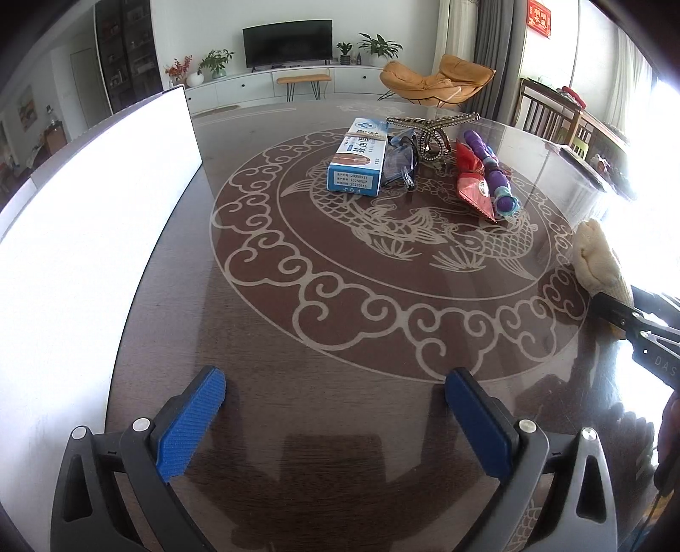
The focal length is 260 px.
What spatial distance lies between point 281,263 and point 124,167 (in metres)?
0.138

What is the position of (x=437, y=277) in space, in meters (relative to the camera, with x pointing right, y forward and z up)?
(0.065, 0.152, 0.011)

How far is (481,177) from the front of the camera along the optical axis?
7.22 inches

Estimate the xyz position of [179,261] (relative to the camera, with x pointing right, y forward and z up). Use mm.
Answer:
(-108, 163, 24)

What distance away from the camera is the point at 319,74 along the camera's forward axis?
1.858 meters

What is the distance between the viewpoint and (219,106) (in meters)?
2.030

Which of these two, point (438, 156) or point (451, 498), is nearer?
point (451, 498)

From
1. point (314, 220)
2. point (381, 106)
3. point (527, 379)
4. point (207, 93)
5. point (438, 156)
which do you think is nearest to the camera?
point (527, 379)

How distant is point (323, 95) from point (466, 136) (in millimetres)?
2598

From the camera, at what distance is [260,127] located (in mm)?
321

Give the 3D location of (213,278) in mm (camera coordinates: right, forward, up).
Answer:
(-75, 153, 10)

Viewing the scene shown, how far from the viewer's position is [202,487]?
8.4 cm

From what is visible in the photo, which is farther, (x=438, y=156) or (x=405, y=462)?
(x=438, y=156)

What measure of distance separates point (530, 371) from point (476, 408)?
0.071m

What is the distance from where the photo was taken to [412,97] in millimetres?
1391

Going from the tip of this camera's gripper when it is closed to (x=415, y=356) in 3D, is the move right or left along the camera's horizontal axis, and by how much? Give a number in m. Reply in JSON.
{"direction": "right", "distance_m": 0.042}

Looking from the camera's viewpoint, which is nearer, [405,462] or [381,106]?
[405,462]

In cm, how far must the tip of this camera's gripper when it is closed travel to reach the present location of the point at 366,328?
2.5

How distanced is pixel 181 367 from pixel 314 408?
74mm

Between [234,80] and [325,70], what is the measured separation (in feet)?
3.016

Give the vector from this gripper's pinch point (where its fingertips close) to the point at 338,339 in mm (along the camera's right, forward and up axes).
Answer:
(4, -1, 13)

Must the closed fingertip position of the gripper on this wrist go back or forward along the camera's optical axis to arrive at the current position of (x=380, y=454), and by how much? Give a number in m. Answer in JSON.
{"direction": "back", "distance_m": 0.033}

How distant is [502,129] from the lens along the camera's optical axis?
1.329 ft

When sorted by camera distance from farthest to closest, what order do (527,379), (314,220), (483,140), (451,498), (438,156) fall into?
(483,140)
(438,156)
(314,220)
(527,379)
(451,498)

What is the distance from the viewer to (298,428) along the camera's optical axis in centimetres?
10.5

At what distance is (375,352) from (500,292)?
0.096 metres

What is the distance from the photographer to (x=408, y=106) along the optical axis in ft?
1.335
